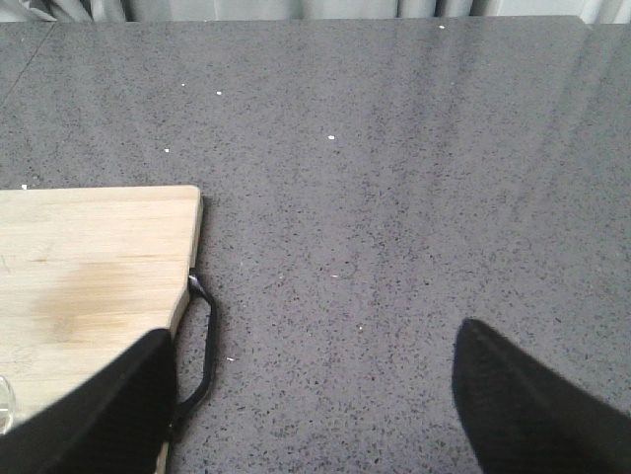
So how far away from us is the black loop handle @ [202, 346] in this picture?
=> The distance between the lens and the black loop handle @ [202, 346] is 12 in.
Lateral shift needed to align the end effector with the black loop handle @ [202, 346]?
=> To line the gripper up with the black loop handle @ [202, 346], it needs to move 3 in to the left.
